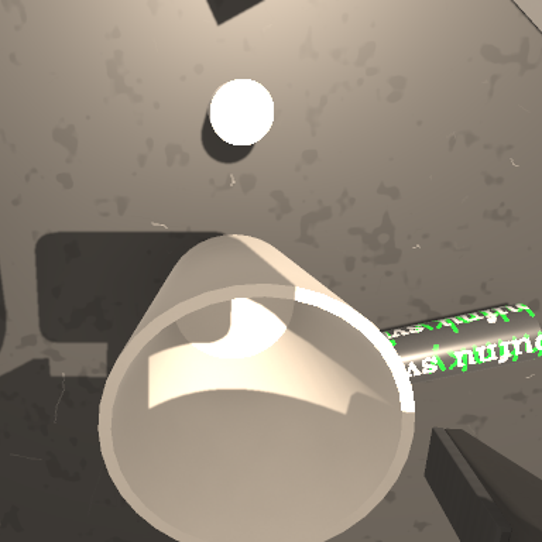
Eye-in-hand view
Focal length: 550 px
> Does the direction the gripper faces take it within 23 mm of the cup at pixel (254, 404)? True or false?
False.
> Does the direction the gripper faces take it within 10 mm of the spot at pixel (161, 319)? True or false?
False.
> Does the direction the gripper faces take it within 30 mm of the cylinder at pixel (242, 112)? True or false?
False.
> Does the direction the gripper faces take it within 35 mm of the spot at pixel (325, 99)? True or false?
False.
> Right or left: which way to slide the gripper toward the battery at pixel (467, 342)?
right
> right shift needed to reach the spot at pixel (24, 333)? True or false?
False.
